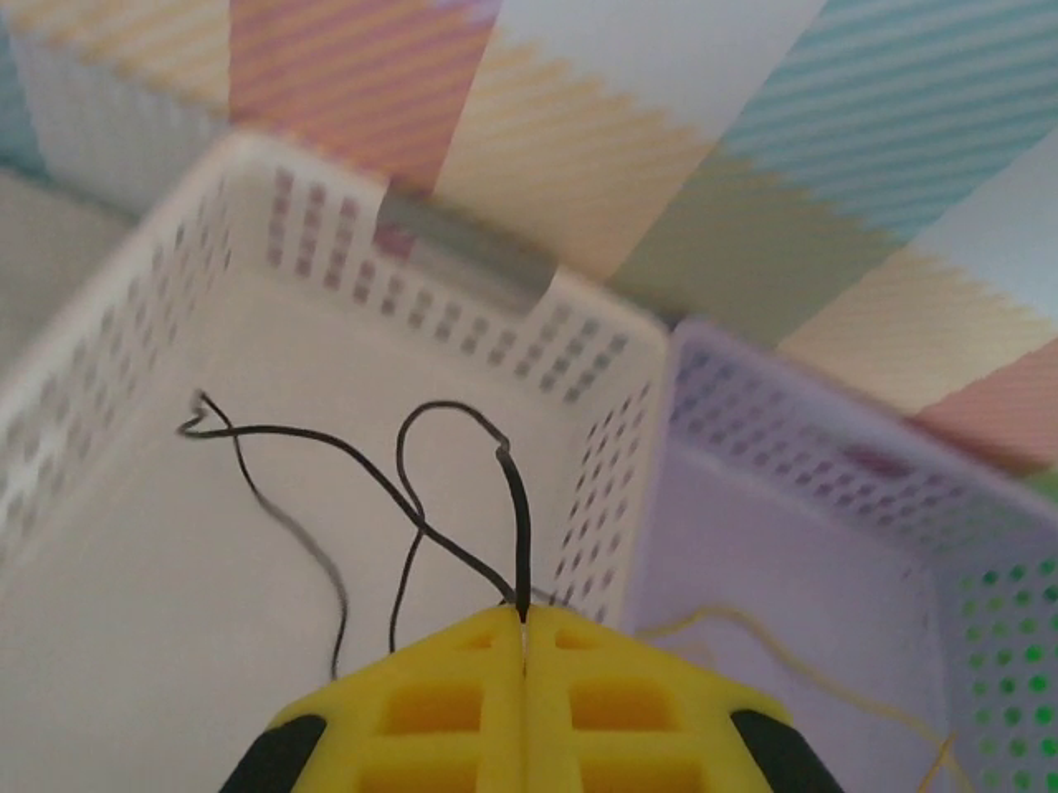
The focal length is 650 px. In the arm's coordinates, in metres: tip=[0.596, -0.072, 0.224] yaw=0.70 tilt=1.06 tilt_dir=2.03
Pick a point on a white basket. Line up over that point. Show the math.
White basket: at (149, 397)
Going straight down, the gripper lands at: (320, 742)
Offset right in the image ≈ -0.091 m
Offset up in the image ≈ 0.126 m
Image right, in the arm's axes = (cos(yaw), sin(yaw)) = (cos(0.70), sin(0.70)) = (0.765, 0.644)
Image up, in the arm's axes = (-sin(yaw), cos(yaw)) = (-0.644, 0.765)
Move = offset right × image right + offset up × image up = -0.091 × (0.765, 0.644) + 0.126 × (-0.644, 0.765) = (-0.151, 0.038) m
Target = tip + move = (0.596, -0.072) + (-0.151, 0.038) = (0.445, -0.034) m
Distance to move = √((-0.151)² + 0.038²) = 0.156 m
Already lined up (within 0.02 m)? 0.156 ≥ 0.02, so no
